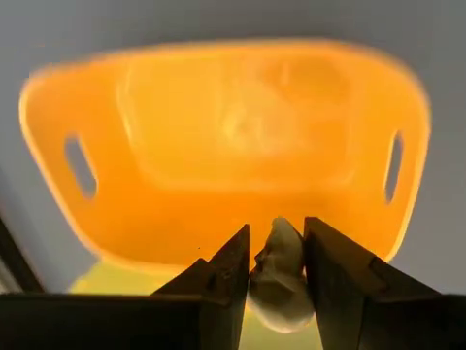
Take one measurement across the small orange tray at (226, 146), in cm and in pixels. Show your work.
Physical size ≈ 15.4 cm
Edges: (37, 162), (427, 146)
Size in the image = √((427 − 37)² + (162 − 146)²) = 390 px
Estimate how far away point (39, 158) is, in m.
0.133
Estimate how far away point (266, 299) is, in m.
0.087
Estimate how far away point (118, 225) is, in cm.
17.6
